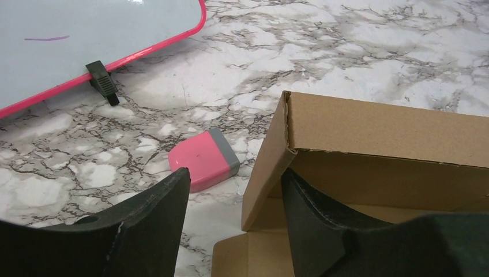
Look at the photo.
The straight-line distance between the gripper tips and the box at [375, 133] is 7.9 cm.
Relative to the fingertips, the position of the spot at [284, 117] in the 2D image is higher.
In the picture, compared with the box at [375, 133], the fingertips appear lower.
